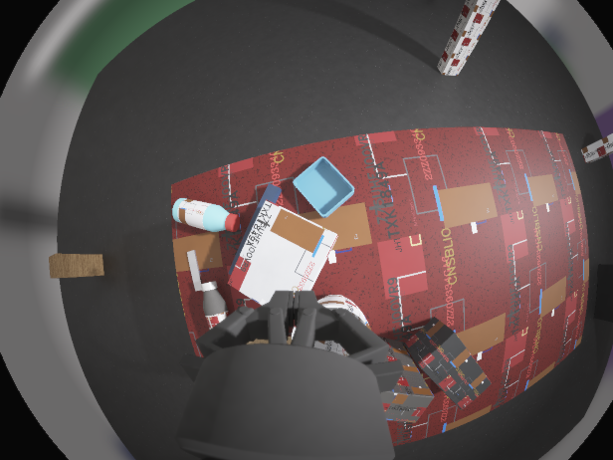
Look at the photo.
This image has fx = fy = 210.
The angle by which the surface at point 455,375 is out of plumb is 90 degrees.
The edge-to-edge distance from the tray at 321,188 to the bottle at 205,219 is 0.109 m.
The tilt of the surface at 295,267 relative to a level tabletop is 0 degrees.
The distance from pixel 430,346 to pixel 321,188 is 0.311 m.
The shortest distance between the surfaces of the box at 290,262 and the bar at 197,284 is 0.099 m.
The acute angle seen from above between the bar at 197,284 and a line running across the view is 75 degrees.
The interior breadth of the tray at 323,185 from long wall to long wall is 0.064 m.
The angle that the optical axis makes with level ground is 80 degrees.
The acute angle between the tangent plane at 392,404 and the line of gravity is 90 degrees.
